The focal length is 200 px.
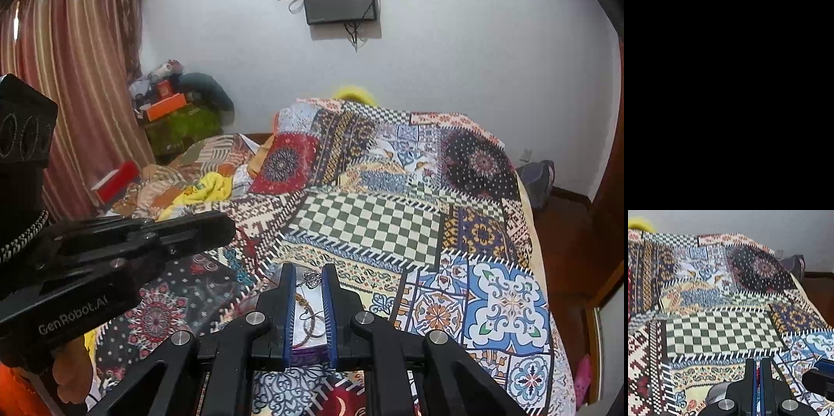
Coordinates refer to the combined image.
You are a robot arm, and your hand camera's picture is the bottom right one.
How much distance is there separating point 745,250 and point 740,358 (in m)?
0.565

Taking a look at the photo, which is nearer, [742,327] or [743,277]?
[742,327]

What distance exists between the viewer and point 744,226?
58.82 inches

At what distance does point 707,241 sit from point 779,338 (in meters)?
0.578

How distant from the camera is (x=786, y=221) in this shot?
1.569 m

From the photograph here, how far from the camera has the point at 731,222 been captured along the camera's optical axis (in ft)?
4.743

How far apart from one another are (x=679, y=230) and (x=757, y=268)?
88.7cm

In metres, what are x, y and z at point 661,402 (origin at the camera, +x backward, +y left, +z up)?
(-0.237, 0.095, -0.116)

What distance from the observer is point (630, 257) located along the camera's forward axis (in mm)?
566

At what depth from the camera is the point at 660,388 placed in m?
0.254

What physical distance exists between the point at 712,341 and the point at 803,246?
1.766 m

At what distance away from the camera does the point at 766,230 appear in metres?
1.581

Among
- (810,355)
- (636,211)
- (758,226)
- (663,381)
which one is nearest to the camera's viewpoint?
(663,381)

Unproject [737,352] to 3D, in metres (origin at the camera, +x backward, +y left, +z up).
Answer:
(-0.324, -0.009, -0.064)

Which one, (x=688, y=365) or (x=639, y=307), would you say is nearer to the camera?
(x=688, y=365)

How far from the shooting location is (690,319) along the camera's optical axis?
1.150ft

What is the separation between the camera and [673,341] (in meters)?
0.307

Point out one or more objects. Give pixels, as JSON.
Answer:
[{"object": "red beaded strand", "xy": [757, 372]}]
